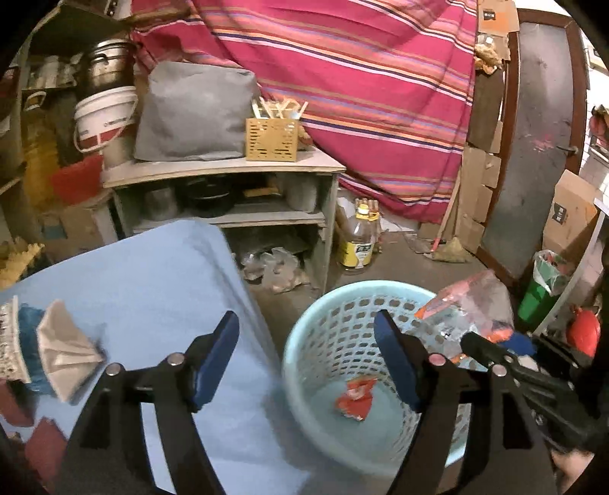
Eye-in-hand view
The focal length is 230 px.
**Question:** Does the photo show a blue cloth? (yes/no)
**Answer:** Yes.

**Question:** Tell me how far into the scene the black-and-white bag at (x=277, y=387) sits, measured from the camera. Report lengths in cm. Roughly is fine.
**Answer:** Not in frame.

